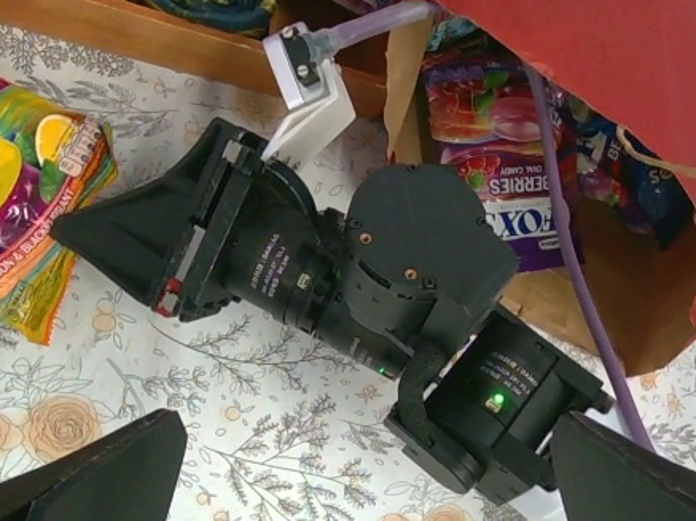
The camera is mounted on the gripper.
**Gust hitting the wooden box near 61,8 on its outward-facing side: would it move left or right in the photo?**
right

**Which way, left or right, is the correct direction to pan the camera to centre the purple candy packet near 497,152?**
right

